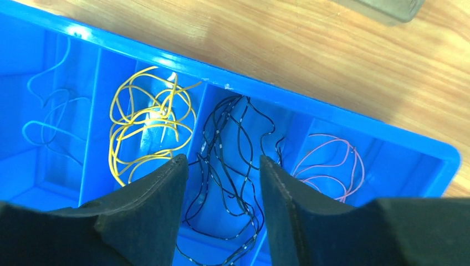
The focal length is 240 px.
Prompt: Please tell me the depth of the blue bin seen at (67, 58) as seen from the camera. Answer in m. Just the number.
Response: 0.236

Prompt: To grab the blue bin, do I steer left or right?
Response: left

